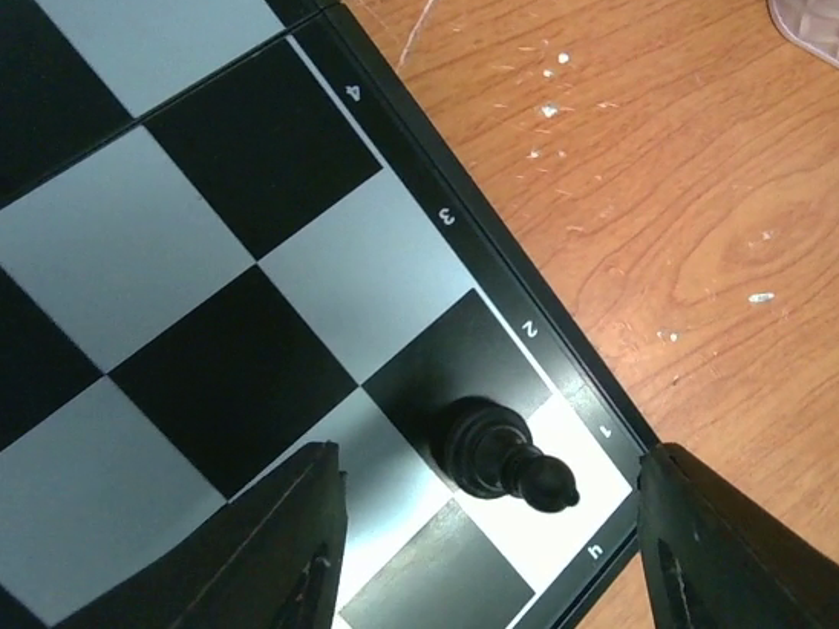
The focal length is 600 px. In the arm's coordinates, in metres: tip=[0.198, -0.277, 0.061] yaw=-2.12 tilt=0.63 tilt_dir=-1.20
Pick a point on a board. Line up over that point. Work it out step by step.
Board: at (256, 265)
Spot straight below the gripper: (429, 438)
Error right in the picture ≈ -0.035 m
Error up in the picture ≈ 0.036 m
Picture right, in the arm's axes = (cos(yaw), sin(yaw)) = (cos(-2.12), sin(-2.12)) = (-0.522, -0.853)
Picture up, in the arm's axes = (-sin(yaw), cos(yaw)) = (0.853, -0.522)
Move = error right * picture right + error up * picture up = -0.035 * (-0.522, -0.853) + 0.036 * (0.853, -0.522) = (0.049, 0.011) m
Target = tip + move = (0.198, -0.277) + (0.049, 0.011) = (0.247, -0.266) m
Length of the move = sqrt(0.049^2 + 0.011^2) = 0.050 m
Lined up before the move (within 0.02 m)? 0.050 >= 0.02, so no
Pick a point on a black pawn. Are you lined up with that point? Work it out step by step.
Black pawn: at (484, 449)
Spot straight below the gripper: (429, 438)
Error right in the picture ≈ 0.008 m
Error up in the picture ≈ -0.001 m
Picture right, in the arm's axes = (cos(yaw), sin(yaw)) = (cos(-2.12), sin(-2.12)) = (-0.522, -0.853)
Picture up, in the arm's axes = (-sin(yaw), cos(yaw)) = (0.853, -0.522)
Move = error right * picture right + error up * picture up = 0.008 * (-0.522, -0.853) + (-0.001) * (0.853, -0.522) = (-0.005, -0.006) m
Target = tip + move = (0.198, -0.277) + (-0.005, -0.006) = (0.193, -0.283) m
Length of the move = sqrt((-0.005)^2 + (-0.006)^2) = 0.008 m
Lined up (within 0.02 m)? 0.008 < 0.02, so yes
